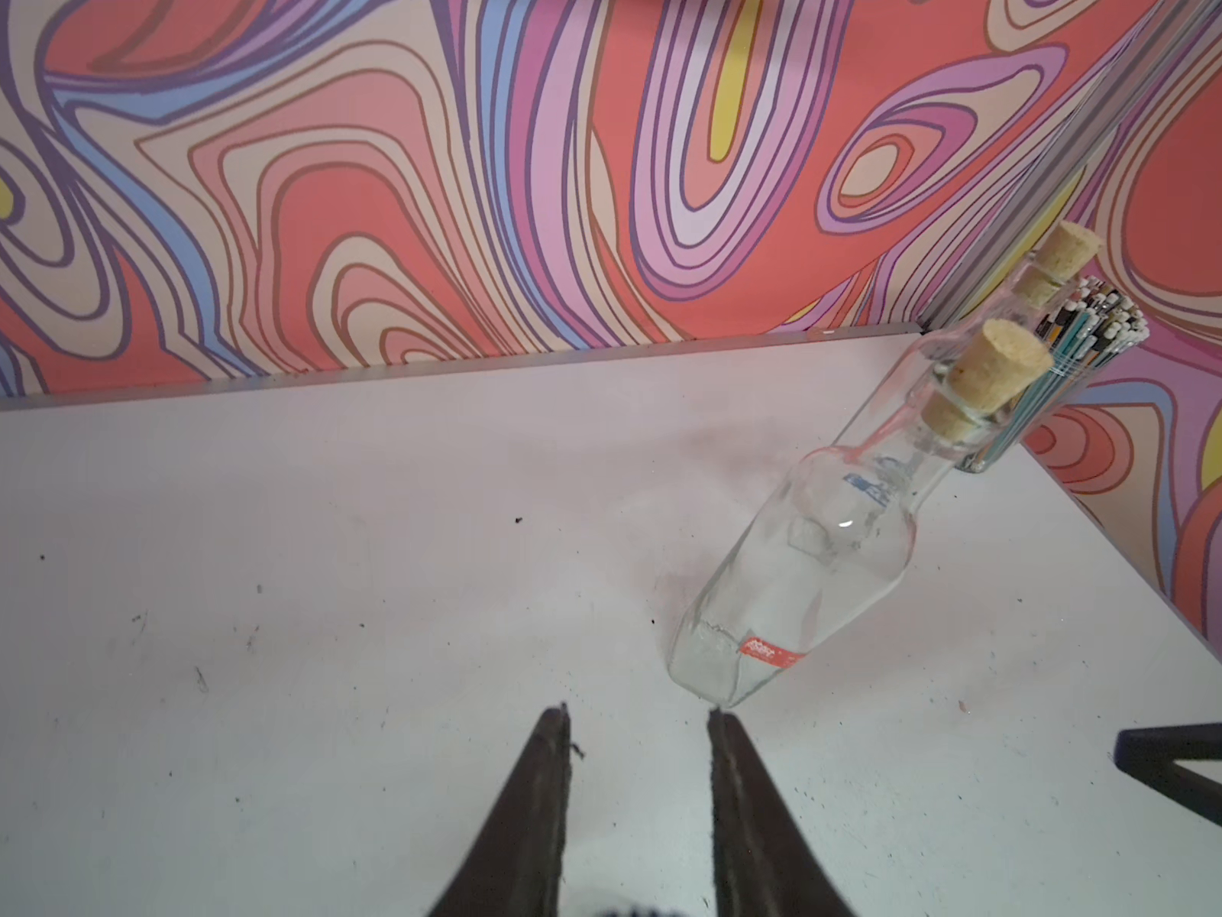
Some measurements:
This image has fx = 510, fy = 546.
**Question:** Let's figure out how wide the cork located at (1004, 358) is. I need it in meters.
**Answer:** 0.019 m wide.

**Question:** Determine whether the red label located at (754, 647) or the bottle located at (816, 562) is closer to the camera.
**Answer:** The closer one is the bottle.

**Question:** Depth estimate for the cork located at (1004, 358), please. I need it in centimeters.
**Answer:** I'd say 15.5 cm.

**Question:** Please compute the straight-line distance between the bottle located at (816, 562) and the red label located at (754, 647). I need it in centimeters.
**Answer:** 7.5 cm

